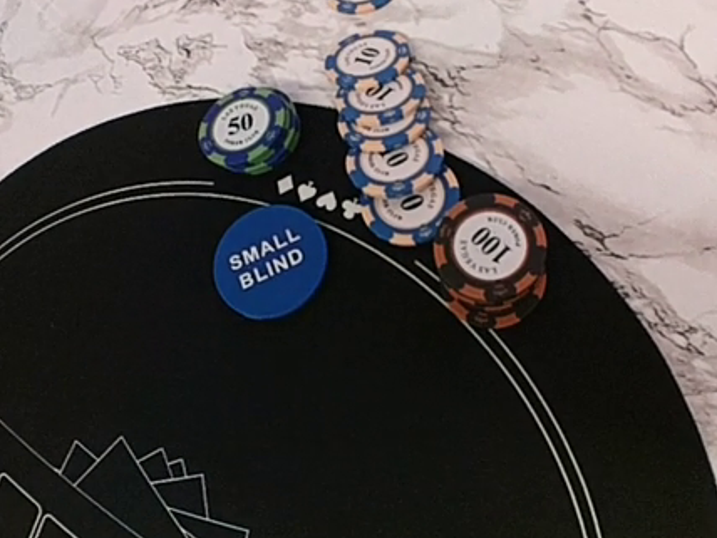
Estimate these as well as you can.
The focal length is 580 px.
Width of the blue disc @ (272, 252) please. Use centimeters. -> 4.8 cm wide.
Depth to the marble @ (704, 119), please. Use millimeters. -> Looks like 217 mm.
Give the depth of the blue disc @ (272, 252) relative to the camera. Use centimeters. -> Close to 23.1 cm.
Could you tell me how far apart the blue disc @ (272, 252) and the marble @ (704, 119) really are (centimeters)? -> It comes to 19.6 cm.
